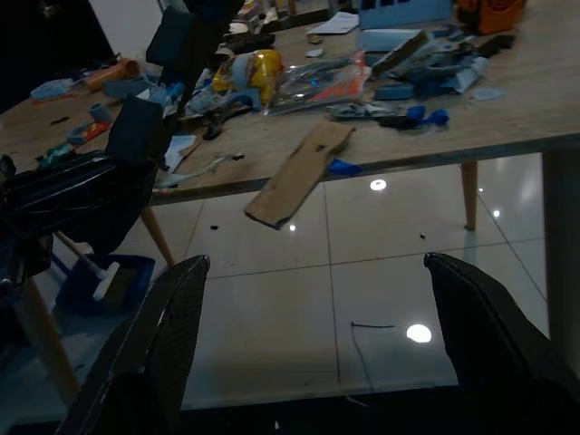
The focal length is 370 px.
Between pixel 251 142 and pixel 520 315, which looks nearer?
pixel 520 315

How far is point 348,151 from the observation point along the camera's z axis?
0.365 m

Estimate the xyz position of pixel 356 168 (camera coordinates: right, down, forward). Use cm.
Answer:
(6.3, -4.3, 35.0)

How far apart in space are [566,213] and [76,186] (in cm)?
54.1

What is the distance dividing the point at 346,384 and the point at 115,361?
90.6cm

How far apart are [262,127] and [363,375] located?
0.682m

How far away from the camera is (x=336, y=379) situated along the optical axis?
88.9cm

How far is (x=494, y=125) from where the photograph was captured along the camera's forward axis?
34.7 centimetres

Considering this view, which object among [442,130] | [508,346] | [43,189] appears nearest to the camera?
[508,346]

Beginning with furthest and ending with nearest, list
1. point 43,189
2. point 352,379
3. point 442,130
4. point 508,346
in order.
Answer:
point 352,379
point 442,130
point 43,189
point 508,346

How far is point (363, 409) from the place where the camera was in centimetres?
82.3

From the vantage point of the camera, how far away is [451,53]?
0.435m

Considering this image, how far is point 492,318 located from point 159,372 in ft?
0.223

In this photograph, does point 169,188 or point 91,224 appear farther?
point 169,188

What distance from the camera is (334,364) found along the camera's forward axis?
91.8 cm

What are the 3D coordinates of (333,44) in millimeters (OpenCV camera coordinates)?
(84, -326, 715)

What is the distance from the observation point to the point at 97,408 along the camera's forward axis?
0.060 metres

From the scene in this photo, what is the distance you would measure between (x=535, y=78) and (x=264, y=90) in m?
0.324

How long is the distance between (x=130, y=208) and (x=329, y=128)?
0.251 m

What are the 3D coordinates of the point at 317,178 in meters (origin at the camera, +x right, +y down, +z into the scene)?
(0.025, -0.031, 0.332)

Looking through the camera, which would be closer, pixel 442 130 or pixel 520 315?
pixel 520 315

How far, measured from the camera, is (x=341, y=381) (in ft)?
2.896

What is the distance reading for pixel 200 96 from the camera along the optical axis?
20.58 inches
